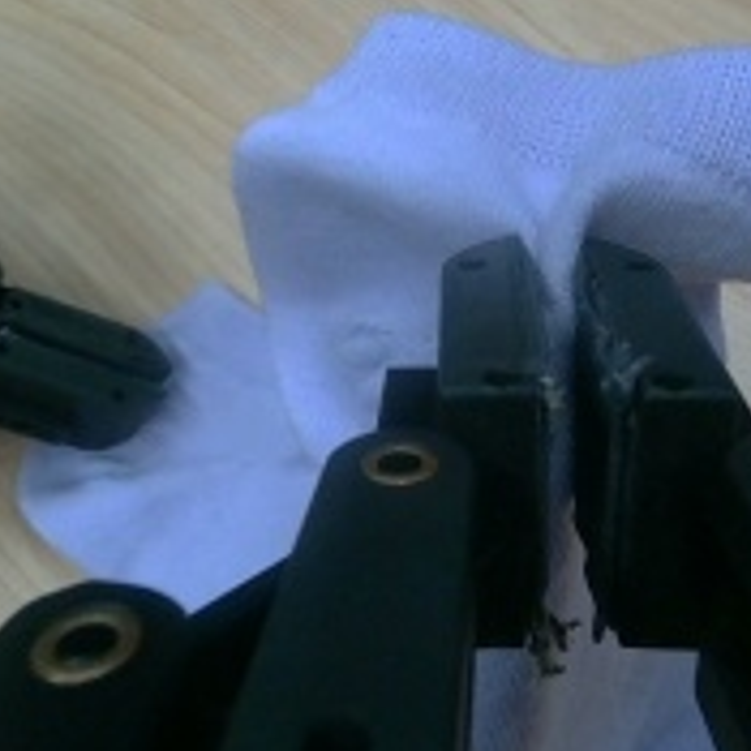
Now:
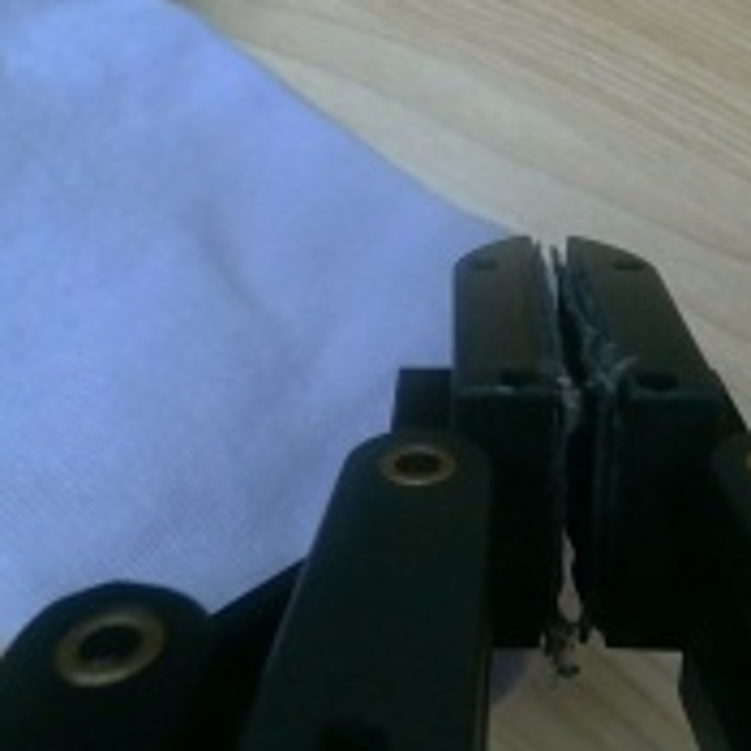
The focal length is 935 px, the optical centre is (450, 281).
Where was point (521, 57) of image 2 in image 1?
hidden
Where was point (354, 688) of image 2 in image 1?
on the gripper
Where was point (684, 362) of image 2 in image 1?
on the gripper
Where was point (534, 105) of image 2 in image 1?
hidden
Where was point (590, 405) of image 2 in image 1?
on the gripper
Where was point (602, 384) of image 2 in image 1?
on the gripper
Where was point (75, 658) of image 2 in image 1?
on the gripper
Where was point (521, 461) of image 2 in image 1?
on the gripper
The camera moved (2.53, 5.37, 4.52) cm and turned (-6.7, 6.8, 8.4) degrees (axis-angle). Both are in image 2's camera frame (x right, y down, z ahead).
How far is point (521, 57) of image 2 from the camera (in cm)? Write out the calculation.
Match in image 1: hidden, so can't triangulate
Depth by eye ~ 17.8 cm
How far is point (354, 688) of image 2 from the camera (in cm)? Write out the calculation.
Match in image 1: it moves with the camera, so can't triangulate
Depth by eye ~ 5.3 cm
